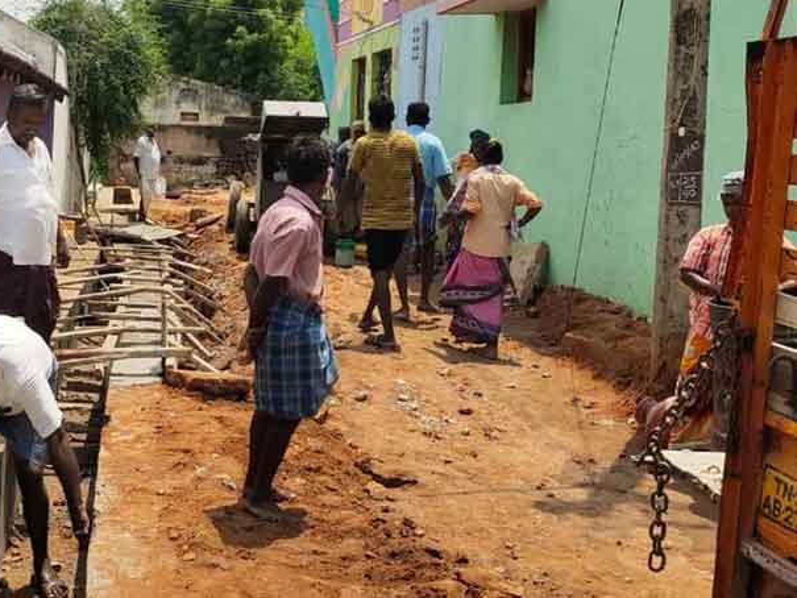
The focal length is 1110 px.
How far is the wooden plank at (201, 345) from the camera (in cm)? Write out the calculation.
Endpoints: (185, 328), (212, 358)
Actual size ≈ 29.7 cm
Size in the image = √((212 - 185)² + (358 - 328)²) = 40 px
Distance from the camera = focal length × actual size / size in the image = 1110 × 29.7 / 40 = 824.2 cm
